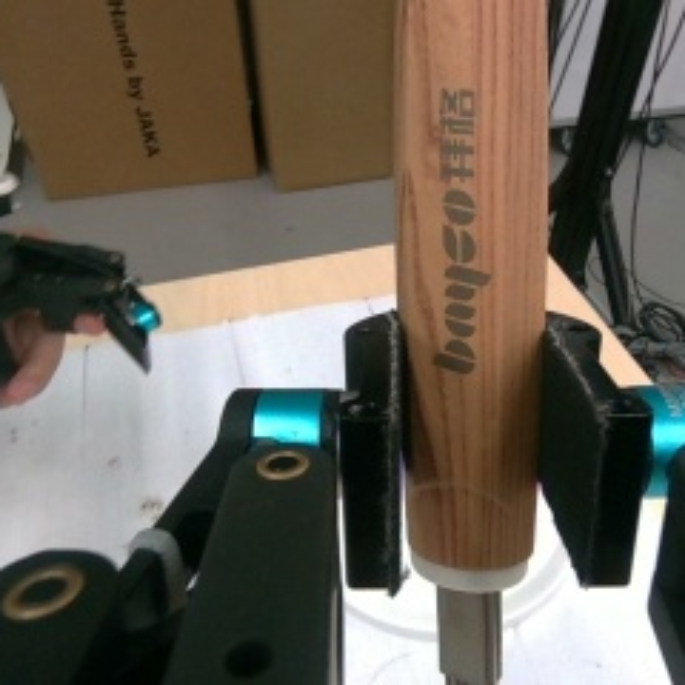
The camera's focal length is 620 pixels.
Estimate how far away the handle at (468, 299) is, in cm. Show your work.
Physical size ≈ 2.2 cm
Edges: (398, 299), (543, 299)
Apparent size = 543 - 398 = 145 px
Depth = focal length × physical size / apparent size = 620 × 2.2 / 145 = 9.4 cm
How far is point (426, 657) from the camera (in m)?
0.362
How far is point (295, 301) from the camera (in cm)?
60.5
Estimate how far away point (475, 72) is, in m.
0.086
